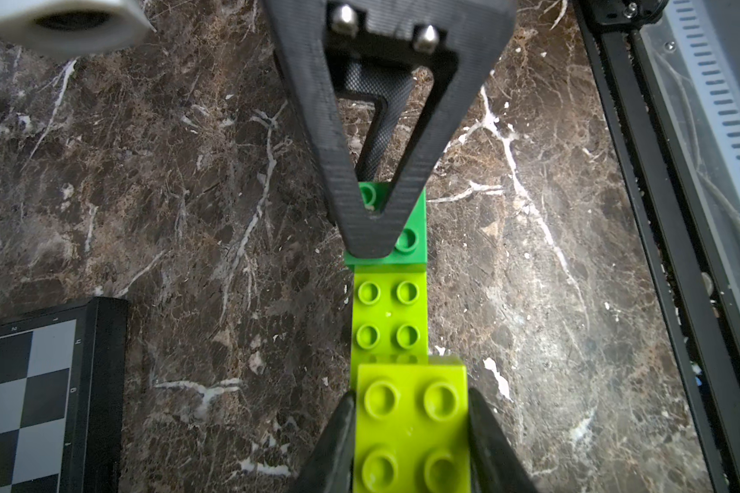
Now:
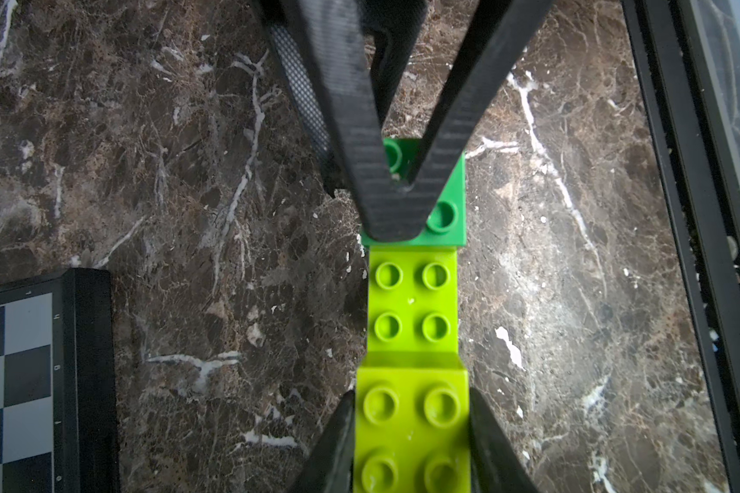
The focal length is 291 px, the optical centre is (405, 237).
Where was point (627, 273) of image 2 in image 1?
[607, 306]
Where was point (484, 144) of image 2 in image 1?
[471, 187]
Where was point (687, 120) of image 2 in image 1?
[655, 166]
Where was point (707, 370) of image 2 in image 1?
[692, 404]
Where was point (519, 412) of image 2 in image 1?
hidden
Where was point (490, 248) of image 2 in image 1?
[477, 282]
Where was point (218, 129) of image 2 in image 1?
[235, 173]
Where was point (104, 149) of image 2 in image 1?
[134, 191]
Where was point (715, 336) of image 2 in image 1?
[697, 370]
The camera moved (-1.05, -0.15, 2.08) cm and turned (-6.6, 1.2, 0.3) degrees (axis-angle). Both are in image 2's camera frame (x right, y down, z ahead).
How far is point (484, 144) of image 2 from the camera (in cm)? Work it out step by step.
Match in image 1: (471, 187)
Lens distortion: small
With the camera's turn undone = (471, 187) rotated by (6.6, -1.2, -0.3) degrees = (466, 152)
Shift in x = 466 - 484 = -18 px
Pixels from centre = 466 - 405 = 61 px
Depth = (focal length * move right - pixels from centre * move ahead) / shift = (291 * (-1.05) - 61 * 2.08) / (-18) = (-305.55 - 126.88) / (-18) = -432.43 / (-18) = 24.0 cm
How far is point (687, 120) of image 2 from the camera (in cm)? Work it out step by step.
Match in image 1: (655, 166)
Lens distortion: small, but non-square pixels can throw off triangulation
Depth by eye: about 24.2 cm
